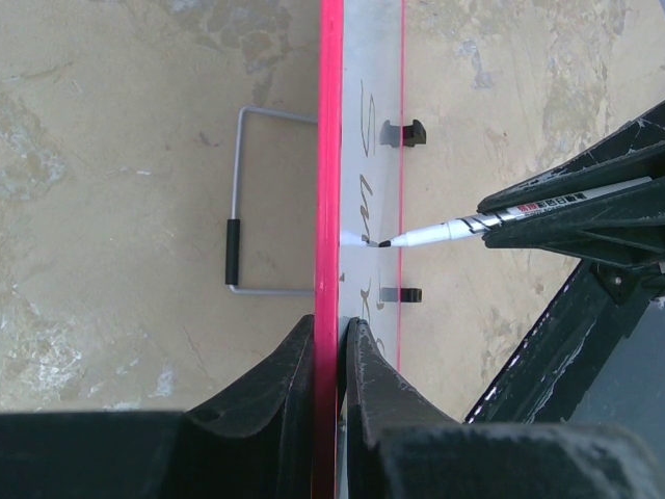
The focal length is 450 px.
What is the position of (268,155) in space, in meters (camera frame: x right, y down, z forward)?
(-0.053, -0.079, 0.382)

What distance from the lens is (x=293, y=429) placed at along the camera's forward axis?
66 millimetres

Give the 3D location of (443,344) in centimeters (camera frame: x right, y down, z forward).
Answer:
(11.3, 9.7, 44.9)

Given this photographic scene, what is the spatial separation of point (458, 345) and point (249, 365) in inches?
8.53

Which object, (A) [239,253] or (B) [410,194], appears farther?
(B) [410,194]

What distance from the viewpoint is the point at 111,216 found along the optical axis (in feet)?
1.102

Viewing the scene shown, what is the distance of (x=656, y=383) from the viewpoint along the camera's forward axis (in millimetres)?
570

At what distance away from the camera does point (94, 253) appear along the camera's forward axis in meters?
0.330

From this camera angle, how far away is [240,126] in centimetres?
37.2

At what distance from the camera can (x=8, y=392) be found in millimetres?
309

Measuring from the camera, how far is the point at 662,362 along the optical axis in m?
0.576

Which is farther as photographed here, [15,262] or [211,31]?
[211,31]

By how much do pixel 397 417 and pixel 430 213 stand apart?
0.388 meters

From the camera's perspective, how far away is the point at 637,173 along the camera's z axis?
18.2 cm

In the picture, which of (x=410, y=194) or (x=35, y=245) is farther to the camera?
(x=410, y=194)

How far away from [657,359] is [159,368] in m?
0.617

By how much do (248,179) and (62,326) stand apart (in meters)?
0.173

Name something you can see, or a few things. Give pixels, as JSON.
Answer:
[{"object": "wire stand", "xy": [235, 213]}]
